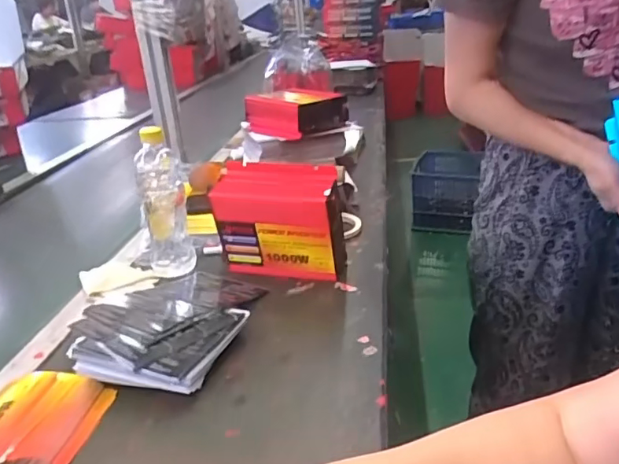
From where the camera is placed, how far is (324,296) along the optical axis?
0.732 meters

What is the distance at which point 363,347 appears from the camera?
2.047ft

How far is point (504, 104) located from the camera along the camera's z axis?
75.0cm

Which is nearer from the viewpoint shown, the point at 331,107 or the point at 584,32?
the point at 584,32

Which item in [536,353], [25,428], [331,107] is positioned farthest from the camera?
[331,107]

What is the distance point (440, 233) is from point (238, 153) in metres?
1.349

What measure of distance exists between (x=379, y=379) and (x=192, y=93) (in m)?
1.909

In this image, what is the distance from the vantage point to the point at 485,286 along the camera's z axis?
86.4 cm

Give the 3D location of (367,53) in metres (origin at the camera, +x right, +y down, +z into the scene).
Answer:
(0.268, -0.818, 2.487)

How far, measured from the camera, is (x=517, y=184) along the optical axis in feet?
2.535

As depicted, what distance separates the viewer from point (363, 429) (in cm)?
52.0

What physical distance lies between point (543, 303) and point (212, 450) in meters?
0.548

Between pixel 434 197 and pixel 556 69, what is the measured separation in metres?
1.731

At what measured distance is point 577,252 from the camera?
0.755 m

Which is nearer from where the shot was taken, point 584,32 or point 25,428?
point 25,428

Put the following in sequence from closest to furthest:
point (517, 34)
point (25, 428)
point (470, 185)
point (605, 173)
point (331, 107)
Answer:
point (25, 428) < point (605, 173) < point (517, 34) < point (331, 107) < point (470, 185)

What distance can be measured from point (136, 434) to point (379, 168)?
821mm

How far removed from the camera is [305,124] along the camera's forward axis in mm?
1044

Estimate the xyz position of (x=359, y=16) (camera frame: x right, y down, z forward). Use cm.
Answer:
(22.7, -96.4, 242.9)

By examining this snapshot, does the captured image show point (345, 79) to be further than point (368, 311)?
Yes

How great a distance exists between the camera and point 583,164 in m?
0.648

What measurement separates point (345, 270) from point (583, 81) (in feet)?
1.352

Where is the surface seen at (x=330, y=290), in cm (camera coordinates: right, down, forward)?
(2.9, 8.0, 74.2)
